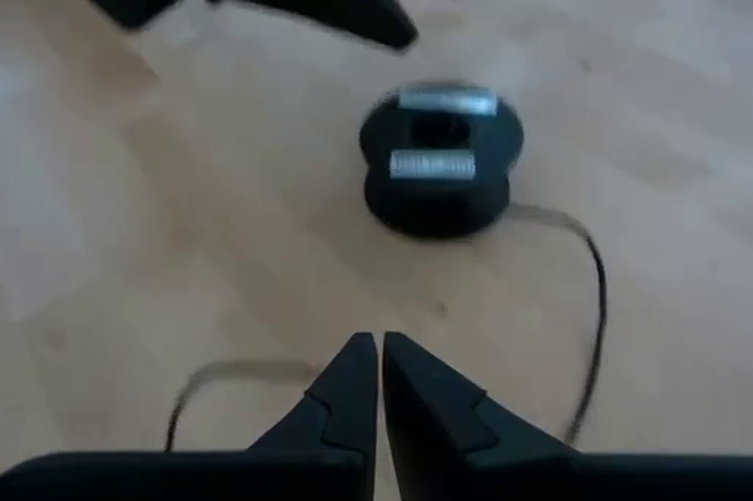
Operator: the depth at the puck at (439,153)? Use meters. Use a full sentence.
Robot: From the lens, the puck at (439,153) is about 0.196 meters away.
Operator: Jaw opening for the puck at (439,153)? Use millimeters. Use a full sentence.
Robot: The width across the puck at (439,153) works out to 61 millimeters.
